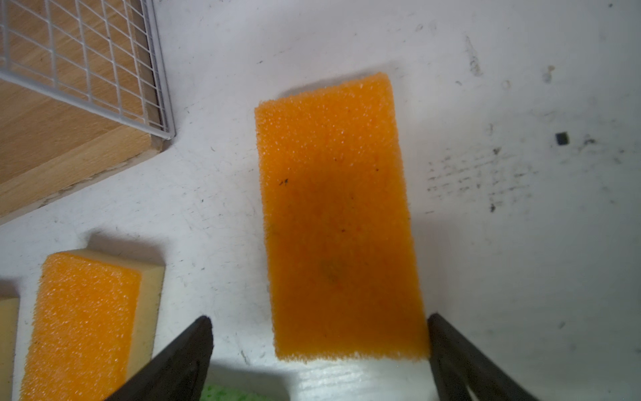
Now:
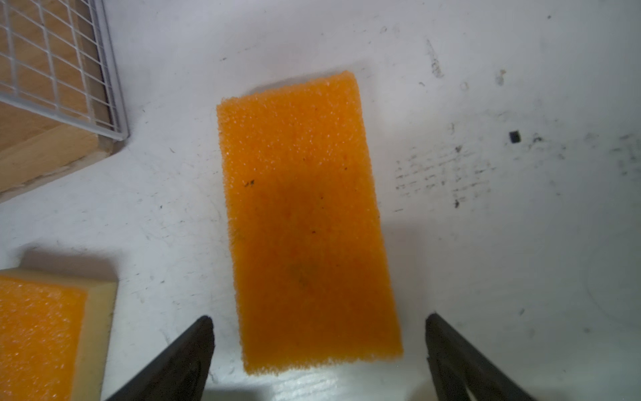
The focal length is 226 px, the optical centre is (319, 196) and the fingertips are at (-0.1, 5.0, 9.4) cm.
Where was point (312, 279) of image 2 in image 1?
[341, 275]
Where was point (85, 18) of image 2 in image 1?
[141, 28]
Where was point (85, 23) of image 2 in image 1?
[140, 33]
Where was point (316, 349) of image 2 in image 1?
[343, 343]
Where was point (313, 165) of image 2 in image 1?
[345, 165]
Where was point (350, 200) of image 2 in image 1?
[380, 201]
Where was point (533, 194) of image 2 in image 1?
[581, 200]
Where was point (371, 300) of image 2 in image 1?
[399, 299]
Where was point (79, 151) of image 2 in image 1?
[135, 149]
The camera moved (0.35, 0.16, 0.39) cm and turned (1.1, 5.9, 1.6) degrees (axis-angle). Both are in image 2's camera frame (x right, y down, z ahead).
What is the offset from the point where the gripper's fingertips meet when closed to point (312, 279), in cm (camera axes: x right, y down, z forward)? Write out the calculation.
Same point in image 1: (341, 275)
Lens distortion: small
Corrected for the turn = (341, 275) rotated by (-1.1, -5.9, -1.6) degrees = (320, 279)
Shift in x = 320 − 312 = 8 px, too small to triangulate
Depth ≈ 9.5 cm
Right of the camera ≈ -0.3 cm
Down from the camera ≈ 3.3 cm
Offset = (right, down, depth) − fingertips = (-0.3, 3.3, 9.5) − (-0.1, 5.0, 9.4) = (-0.2, -1.7, 0.1) cm
Is that point where the fingertips would close? maybe
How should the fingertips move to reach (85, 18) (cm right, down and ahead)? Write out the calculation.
Same point in image 1: (141, 28)
Lens distortion: small
Corrected for the turn = (141, 28) rotated by (-1.1, -5.9, -1.6) degrees = (98, 25)
Shift in x = 98 − 85 = 13 px
Pixels from centre = 98 − 319 = -221 px
Depth = (focal length × move right − pixels from centre × move ahead) / shift = (226 × 0.35 − (-221) × 0.39) / 13 = (79.1 − (-86.19)) / 13 = 165.29 / 13 = 12.7 cm
Right of the camera ≈ -13.2 cm
Down from the camera ≈ -9.4 cm
Offset = (right, down, depth) − fingertips = (-13.2, -9.4, 12.7) − (-0.1, 5.0, 9.4) = (-13.1, -14.4, 3.3) cm
Is that point where the fingertips would close? no
